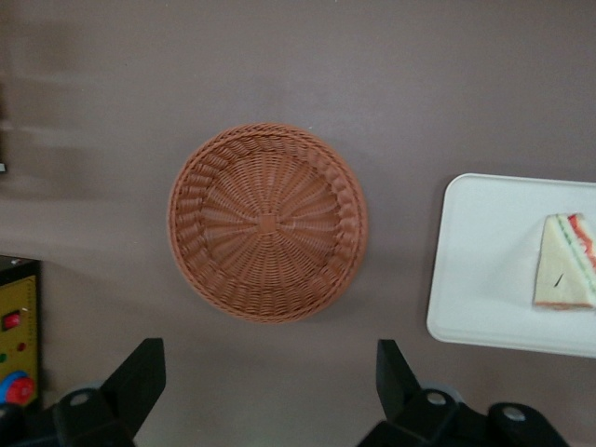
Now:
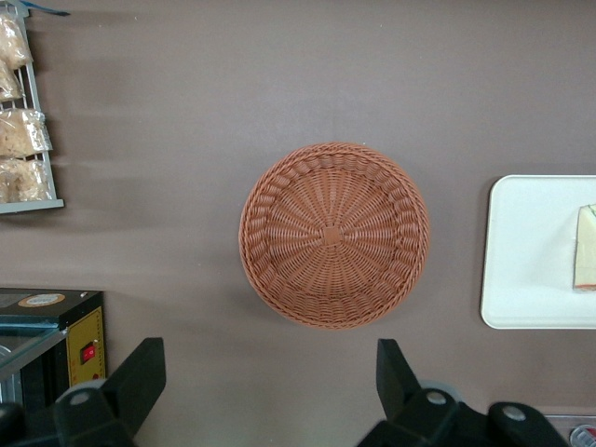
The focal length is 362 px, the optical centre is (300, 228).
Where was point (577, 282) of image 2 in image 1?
[537, 299]
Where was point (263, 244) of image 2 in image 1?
[196, 226]
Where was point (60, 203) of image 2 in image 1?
[2, 168]
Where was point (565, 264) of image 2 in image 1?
[525, 278]
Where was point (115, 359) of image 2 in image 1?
[50, 331]
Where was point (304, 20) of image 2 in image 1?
out of view
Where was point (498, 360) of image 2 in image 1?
[443, 376]
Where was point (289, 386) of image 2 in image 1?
[219, 376]
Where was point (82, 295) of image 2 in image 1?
[14, 262]
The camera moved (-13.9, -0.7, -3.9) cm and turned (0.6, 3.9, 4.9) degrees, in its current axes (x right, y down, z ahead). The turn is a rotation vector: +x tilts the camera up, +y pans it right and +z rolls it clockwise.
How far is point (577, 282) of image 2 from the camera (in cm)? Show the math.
Match in image 1: (537, 299)
Lens distortion: small
Corrected for the turn = (537, 299) rotated by (-0.6, -3.9, -4.9) degrees = (509, 281)
Shift in x = 509 - 577 = -68 px
Pixels from centre = 509 - 300 = 209 px
Depth = (focal length * move right - pixels from centre * move ahead) / shift = (362 * (-13.9) - 209 * (-3.9)) / (-68) = (-5031.8 - (-815.1)) / (-68) = -4216.7 / (-68) = 62.0 cm
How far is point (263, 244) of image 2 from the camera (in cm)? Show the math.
Match in image 1: (196, 226)
Lens distortion: small
Corrected for the turn = (196, 226) rotated by (-0.6, -3.9, -4.9) degrees = (169, 240)
Shift in x = 169 - 263 = -94 px
Pixels from centre = 169 - 300 = -131 px
Depth = (focal length * move right - pixels from centre * move ahead) / shift = (362 * (-13.9) - (-131) * (-3.9)) / (-94) = (-5031.8 - 510.9) / (-94) = -5542.7 / (-94) = 59.0 cm
